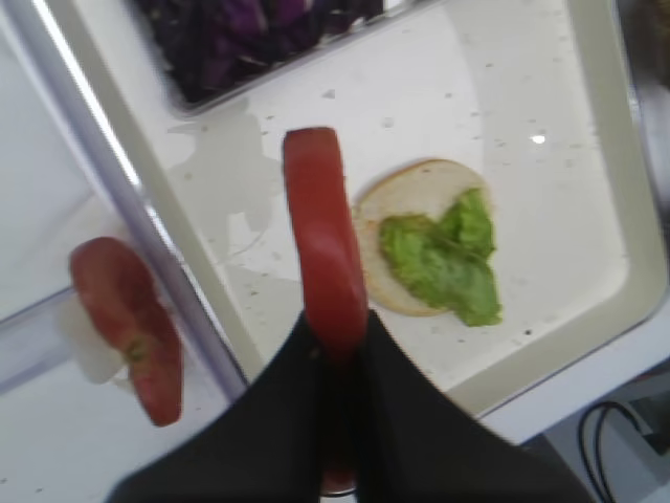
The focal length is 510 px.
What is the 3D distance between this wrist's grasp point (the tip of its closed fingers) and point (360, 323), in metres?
0.020

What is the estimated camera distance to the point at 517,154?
0.298m

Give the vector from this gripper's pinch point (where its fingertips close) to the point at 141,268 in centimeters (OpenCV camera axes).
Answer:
(-9.4, -0.8, 12.4)

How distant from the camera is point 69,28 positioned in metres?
0.236

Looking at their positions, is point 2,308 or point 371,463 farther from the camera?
point 2,308

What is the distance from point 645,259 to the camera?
1.061 feet

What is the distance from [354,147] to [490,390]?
17.3 centimetres

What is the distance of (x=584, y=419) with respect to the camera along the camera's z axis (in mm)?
523

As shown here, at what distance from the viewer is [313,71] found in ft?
0.864

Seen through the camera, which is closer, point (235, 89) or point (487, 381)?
point (235, 89)

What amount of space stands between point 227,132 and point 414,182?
0.101m

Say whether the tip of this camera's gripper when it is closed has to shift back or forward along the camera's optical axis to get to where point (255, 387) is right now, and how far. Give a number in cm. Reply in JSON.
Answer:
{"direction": "back", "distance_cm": 3.8}

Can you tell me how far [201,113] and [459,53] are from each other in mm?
140

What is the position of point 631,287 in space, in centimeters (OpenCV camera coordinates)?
(19.1, 3.9, 33.5)

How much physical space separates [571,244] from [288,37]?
0.213m

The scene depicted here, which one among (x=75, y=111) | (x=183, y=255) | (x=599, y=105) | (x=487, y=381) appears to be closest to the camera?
(x=75, y=111)

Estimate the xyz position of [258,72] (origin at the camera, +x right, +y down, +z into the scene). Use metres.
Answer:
(-0.035, -0.070, 0.233)

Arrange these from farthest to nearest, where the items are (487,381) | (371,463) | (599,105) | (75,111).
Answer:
(487,381), (599,105), (75,111), (371,463)

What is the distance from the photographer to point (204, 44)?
228mm

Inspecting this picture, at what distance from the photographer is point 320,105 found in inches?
10.55

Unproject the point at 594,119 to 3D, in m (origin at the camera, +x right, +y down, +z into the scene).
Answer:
(0.152, -0.063, 0.304)

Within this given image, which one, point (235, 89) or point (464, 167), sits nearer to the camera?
point (235, 89)

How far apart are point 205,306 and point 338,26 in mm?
155

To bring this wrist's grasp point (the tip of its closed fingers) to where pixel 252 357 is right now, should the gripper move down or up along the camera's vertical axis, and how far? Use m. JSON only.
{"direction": "down", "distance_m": 0.046}

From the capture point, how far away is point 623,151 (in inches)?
11.76

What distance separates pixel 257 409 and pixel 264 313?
214mm

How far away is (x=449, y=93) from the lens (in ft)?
0.922
